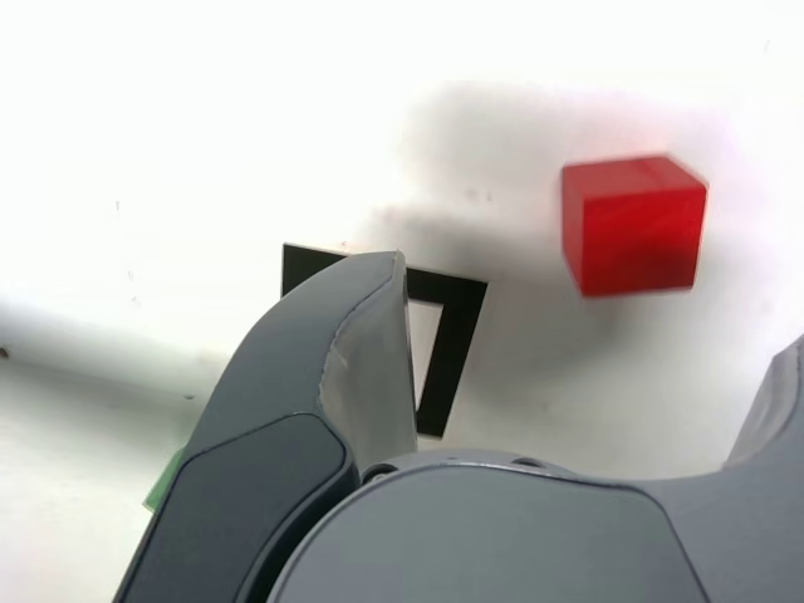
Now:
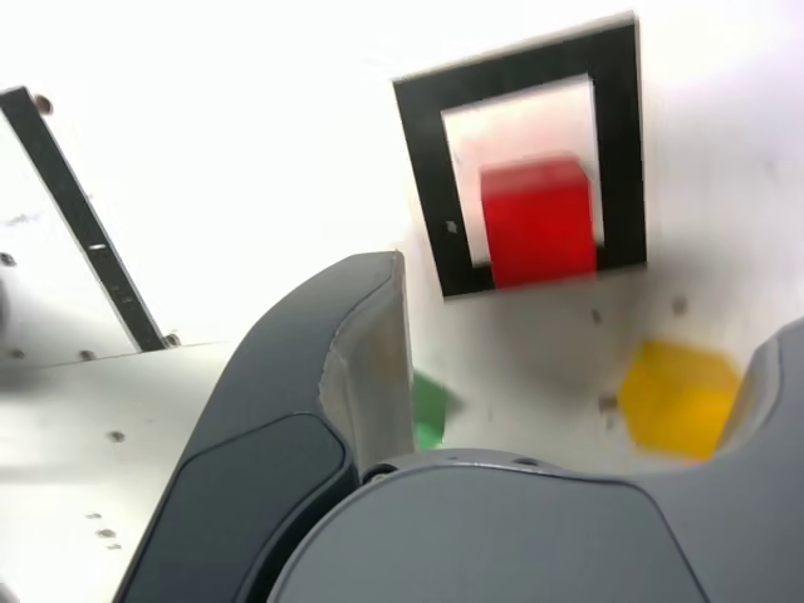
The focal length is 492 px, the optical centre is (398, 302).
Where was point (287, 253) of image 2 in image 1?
[145, 327]
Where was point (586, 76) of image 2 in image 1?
[438, 303]
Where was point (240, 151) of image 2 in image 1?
[124, 236]
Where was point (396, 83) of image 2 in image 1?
[285, 246]
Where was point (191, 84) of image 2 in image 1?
[90, 165]
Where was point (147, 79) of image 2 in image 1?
[43, 140]
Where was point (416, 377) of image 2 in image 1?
hidden
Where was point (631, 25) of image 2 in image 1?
[481, 285]
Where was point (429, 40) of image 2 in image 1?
[323, 228]
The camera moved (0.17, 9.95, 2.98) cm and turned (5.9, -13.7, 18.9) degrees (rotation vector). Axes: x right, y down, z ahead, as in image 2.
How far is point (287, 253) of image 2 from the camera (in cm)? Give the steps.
In image 1: (145, 327)
Lens distortion: small
Without the rotation = (145, 327) rotated by (-5.9, 13.7, -18.9) degrees = (303, 431)
Shift in y = 431 - 253 = 178 px
Pixels from centre = 431 - 302 = 129 px
Depth = (focal length · move down - pixels from centre · move ahead) / shift = (492 · 9.95 - 129 · 2.98) / 178 = (4895.4 - 384.42) / 178 = 4510.98 / 178 = 25.3 cm
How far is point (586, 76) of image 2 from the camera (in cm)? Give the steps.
In image 1: (438, 303)
Lens distortion: small
Without the rotation = (438, 303) rotated by (-5.9, 13.7, -18.9) degrees = (566, 321)
Shift in y = 321 - 76 = 245 px
Pixels from centre = 321 - 302 = 19 px
Depth = (focal length · move down - pixels from centre · move ahead) / shift = (492 · 9.95 - 19 · 2.98) / 245 = (4895.4 - 56.62) / 245 = 4838.78 / 245 = 19.8 cm
